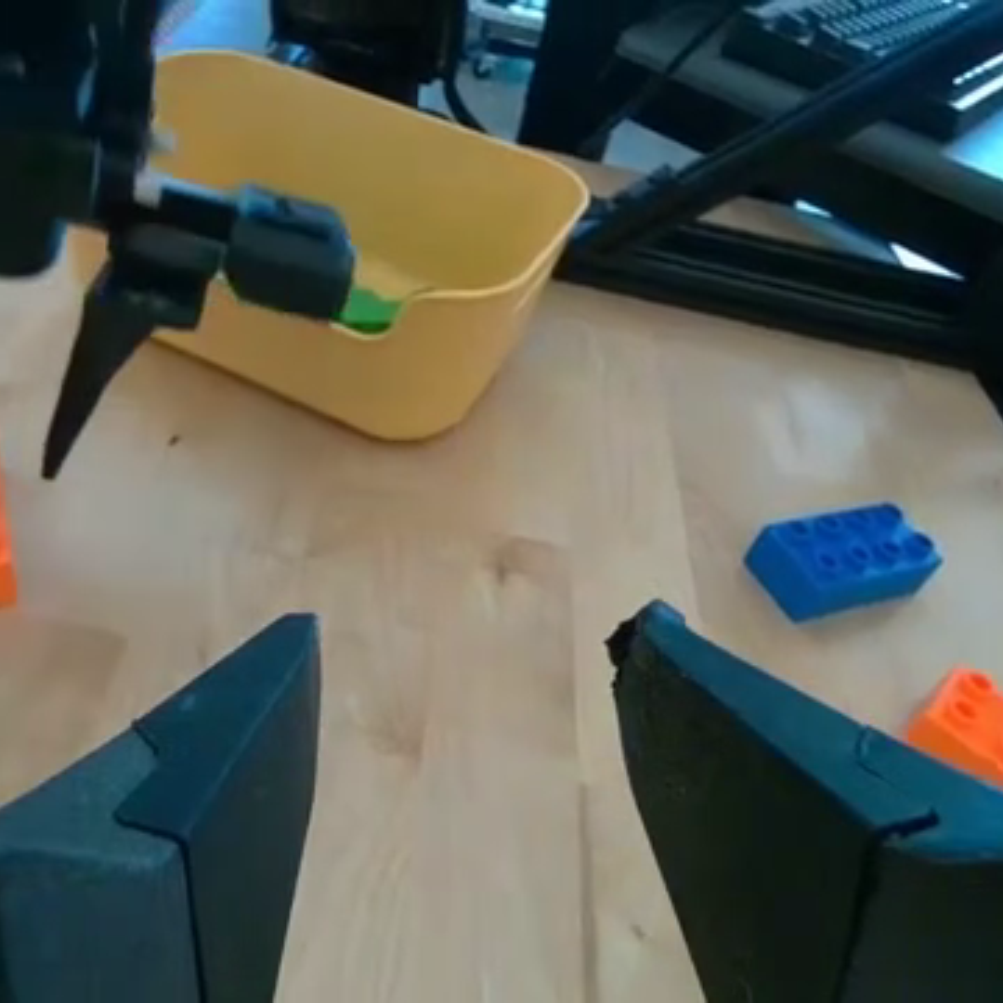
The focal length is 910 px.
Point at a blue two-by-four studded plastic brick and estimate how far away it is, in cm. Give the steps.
Pixel: (834, 561)
Endpoints: (831, 513), (854, 605)
Size in pixels = √((854 - 831)² + (605 - 513)²) = 95 px
True size ≈ 3.5 cm
Distance from the camera = focal length · true size / size in pixels = 910 · 3.5 / 95 = 33.5 cm
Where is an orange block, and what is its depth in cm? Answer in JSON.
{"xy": [976, 728], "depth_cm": 28.0}
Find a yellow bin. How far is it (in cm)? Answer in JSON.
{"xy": [458, 204], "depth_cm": 41.7}
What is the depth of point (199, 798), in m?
0.063
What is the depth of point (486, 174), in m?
0.404
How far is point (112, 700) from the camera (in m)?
0.260
